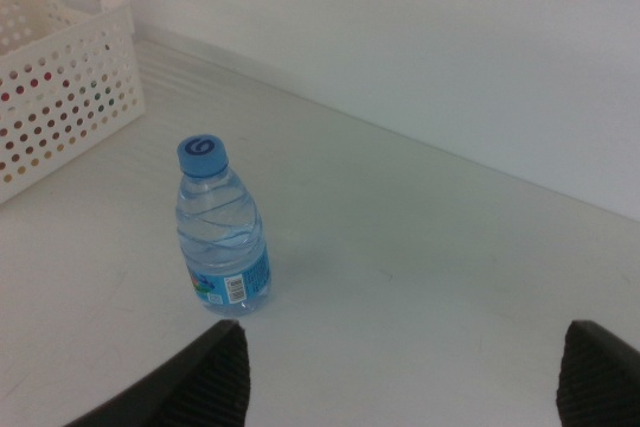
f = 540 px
how much further does the gripper need to advance to be level with the bottle at 222,231
Answer:
26.6 centimeters
Left/right offset of the bottle at 222,231 with respect to the end effector?
Answer:
12.3 centimeters to the left
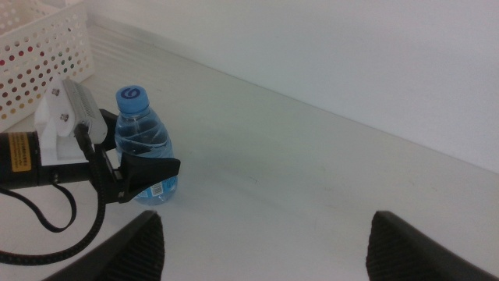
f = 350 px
how much further does the gripper need to advance to be level with the bottle at 141,133
Answer:
25.6 centimeters
Left/right offset of the bottle at 141,133 with respect to the end effector?
Answer:
12.3 centimeters to the left
